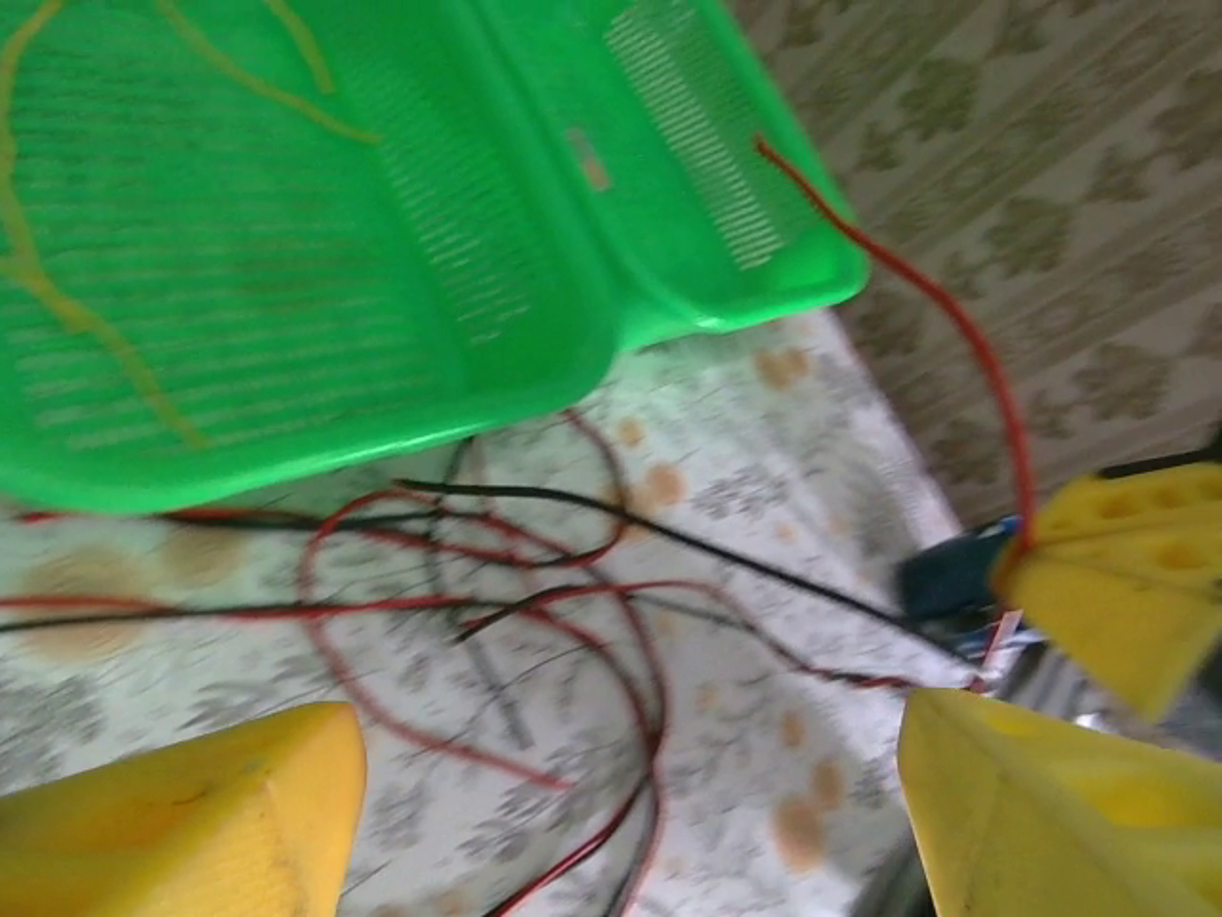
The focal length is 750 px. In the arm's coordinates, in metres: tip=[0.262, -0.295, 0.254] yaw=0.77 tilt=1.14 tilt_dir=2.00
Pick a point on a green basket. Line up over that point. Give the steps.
Green basket: at (294, 256)
Spot straight below the gripper: (235, 862)
Offset right in the image ≈ -0.042 m, after correcting for the viewing angle (in raw pixels, the point is right of the landing spot)
Offset up in the image ≈ 0.263 m
Image right, in the arm's axes = (cos(yaw), sin(yaw)) = (cos(0.77), sin(0.77)) = (0.718, 0.696)
Image up, in the arm's axes = (-sin(yaw), cos(yaw)) = (-0.696, 0.718)
Move = offset right × image right + offset up × image up = -0.042 × (0.718, 0.696) + 0.263 × (-0.696, 0.718) = (-0.213, 0.160) m
Target = tip + move = (0.262, -0.295) + (-0.213, 0.160) = (0.049, -0.135) m
Distance to move = √((-0.213)² + 0.160²) = 0.266 m
Lined up to begin with (within 0.02 m)? 0.266 ≥ 0.02, so no
